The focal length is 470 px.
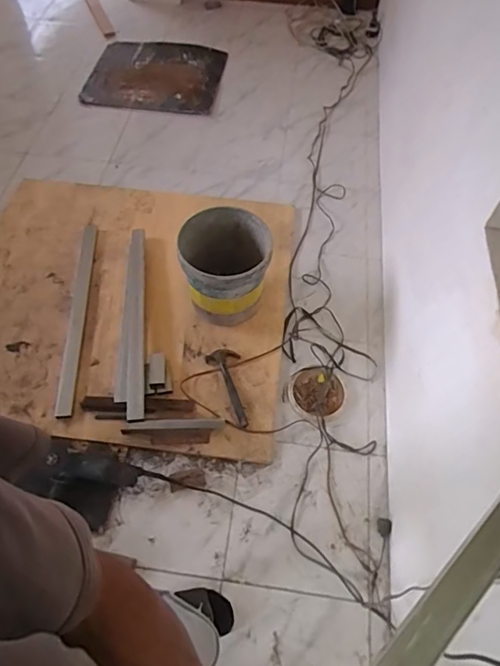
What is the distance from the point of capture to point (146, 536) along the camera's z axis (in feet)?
4.426

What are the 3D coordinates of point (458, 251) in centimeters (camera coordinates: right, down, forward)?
(56.1, -22.3, 126.6)

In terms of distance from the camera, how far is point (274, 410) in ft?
4.969

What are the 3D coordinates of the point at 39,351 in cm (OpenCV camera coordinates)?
(-70.8, 5.8, 160.1)

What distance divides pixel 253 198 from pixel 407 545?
1.367 m

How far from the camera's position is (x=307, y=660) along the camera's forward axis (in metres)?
1.224

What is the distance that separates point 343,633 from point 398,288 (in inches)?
41.04

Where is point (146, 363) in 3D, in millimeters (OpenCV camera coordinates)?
(-340, 95, 1570)

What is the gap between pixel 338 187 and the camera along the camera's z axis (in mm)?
1974

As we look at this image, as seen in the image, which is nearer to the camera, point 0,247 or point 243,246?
point 243,246

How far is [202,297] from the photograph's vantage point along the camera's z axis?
1538mm

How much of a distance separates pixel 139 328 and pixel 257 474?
0.626 m

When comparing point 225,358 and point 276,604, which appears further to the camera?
point 225,358

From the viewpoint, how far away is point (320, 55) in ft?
7.995

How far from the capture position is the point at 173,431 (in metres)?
1.477

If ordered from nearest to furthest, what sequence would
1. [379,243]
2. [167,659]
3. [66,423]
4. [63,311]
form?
[167,659]
[66,423]
[63,311]
[379,243]

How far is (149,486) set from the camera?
1403 millimetres

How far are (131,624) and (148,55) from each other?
2656 mm

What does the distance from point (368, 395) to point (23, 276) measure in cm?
132.9

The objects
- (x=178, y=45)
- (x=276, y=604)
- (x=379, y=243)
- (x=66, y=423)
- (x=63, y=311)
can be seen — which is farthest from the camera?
(x=178, y=45)

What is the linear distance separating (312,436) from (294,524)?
0.256 m

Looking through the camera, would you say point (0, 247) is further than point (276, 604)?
Yes

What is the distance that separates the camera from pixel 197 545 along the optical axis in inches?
53.21
